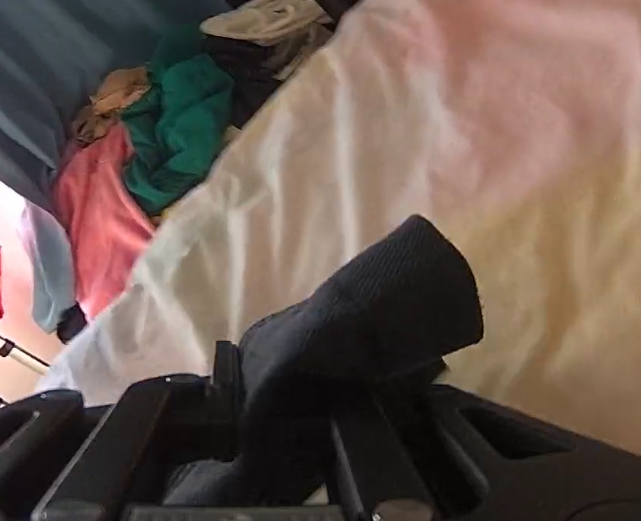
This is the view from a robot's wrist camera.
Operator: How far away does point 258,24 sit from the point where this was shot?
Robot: 112.1 centimetres
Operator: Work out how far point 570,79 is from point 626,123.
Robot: 6.5 centimetres
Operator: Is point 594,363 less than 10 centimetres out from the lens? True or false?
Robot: false
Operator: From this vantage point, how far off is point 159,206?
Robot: 110.7 centimetres
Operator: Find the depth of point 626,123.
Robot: 30.9 centimetres
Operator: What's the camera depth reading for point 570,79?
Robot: 35.7 centimetres
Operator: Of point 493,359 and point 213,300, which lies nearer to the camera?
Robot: point 493,359
